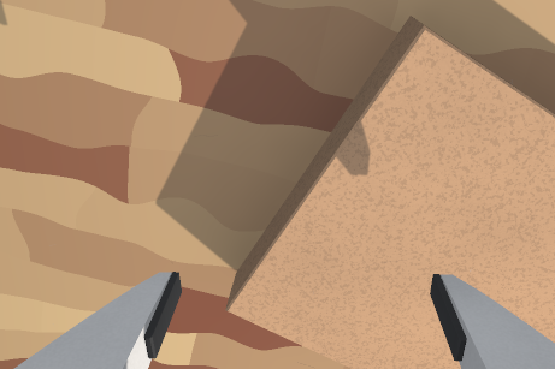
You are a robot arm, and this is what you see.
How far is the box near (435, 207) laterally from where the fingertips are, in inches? 1.8 inches right or so.
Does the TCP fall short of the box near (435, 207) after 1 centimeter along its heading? Yes
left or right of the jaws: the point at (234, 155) That's left.
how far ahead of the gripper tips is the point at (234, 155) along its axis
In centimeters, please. 4.8 centimeters or so.
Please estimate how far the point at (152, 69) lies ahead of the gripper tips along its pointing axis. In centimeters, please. 4.8 centimeters ahead.
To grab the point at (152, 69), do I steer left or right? From what I can see, left.
